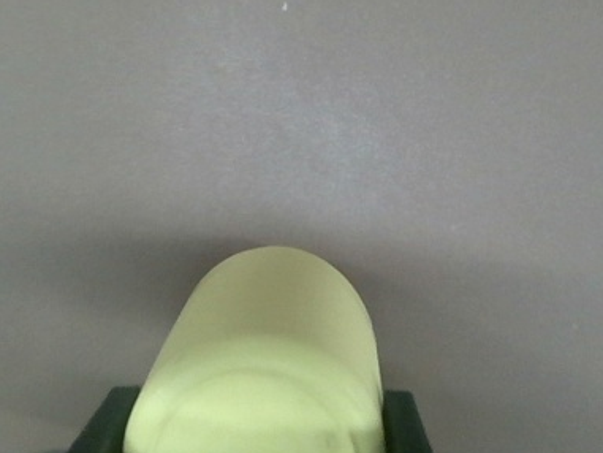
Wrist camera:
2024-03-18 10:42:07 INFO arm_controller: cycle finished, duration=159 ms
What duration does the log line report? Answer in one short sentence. The reported duration is 159 ms.
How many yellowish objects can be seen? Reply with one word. One
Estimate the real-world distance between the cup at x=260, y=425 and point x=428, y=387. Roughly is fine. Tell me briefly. ~11 cm
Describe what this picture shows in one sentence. A pale yellow-green, rounded object that looks like a cup sits at the bottom of the view between two dark gripper fingers, against a plain grey surface.
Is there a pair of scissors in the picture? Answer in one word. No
